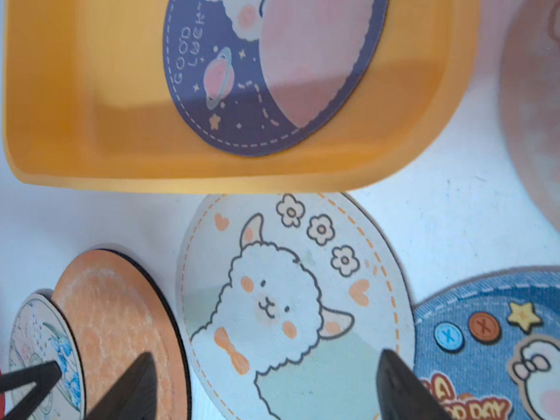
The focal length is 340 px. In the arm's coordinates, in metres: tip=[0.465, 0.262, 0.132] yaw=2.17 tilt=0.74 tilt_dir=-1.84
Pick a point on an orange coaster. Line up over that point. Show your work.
Orange coaster: at (110, 301)
Spot straight below the gripper: (374, 288)
Error right in the picture ≈ -0.242 m
Error up in the picture ≈ -0.039 m
Picture right, in the arm's axes = (cos(yaw), sin(yaw)) = (cos(2.17), sin(2.17)) = (-0.564, 0.826)
Picture up, in the arm's axes = (-sin(yaw), cos(yaw)) = (-0.826, -0.564)
Move = error right · picture right + error up · picture up = -0.242 · (-0.564, 0.826) + (-0.039) · (-0.826, -0.564) = (0.169, -0.178) m
Goal = tip + move = (0.465, 0.262) + (0.169, -0.178) = (0.634, 0.084) m
Length of the move = √(0.169² + (-0.178)²) = 0.245 m
Lined up already (within 0.02 m)? 0.245 ≥ 0.02, so no
